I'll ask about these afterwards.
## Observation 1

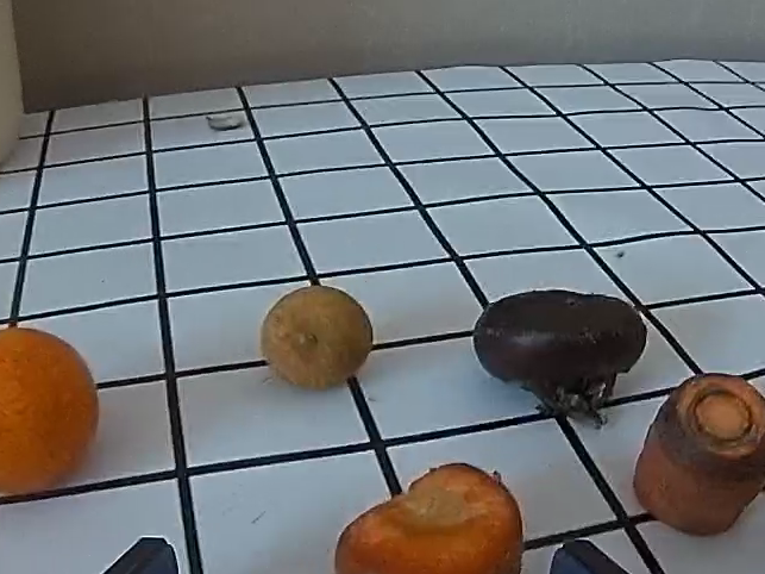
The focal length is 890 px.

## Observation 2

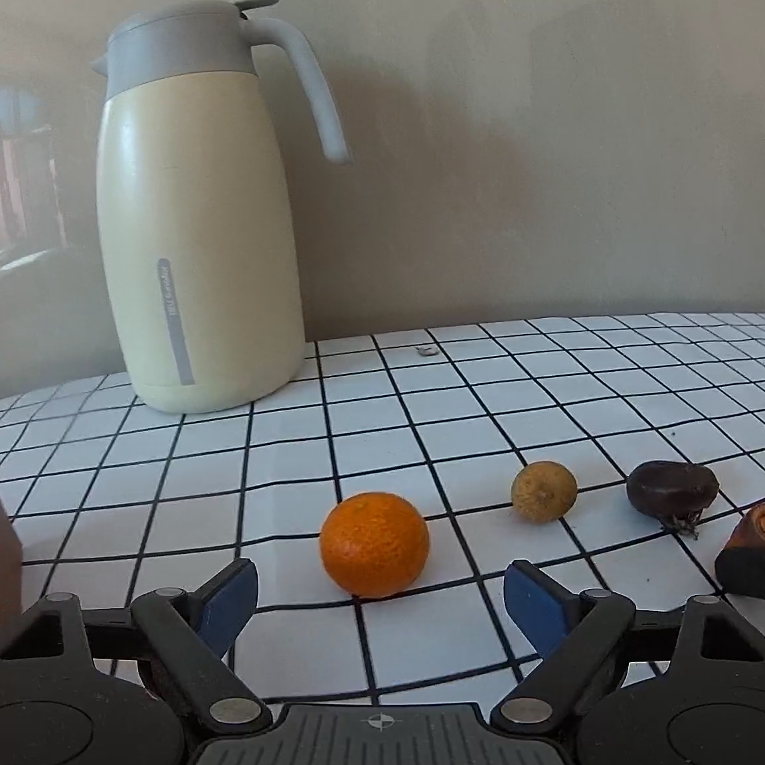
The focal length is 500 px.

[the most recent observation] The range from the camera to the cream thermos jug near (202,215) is 10.0 in.
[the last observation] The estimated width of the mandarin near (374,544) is 1.6 in.
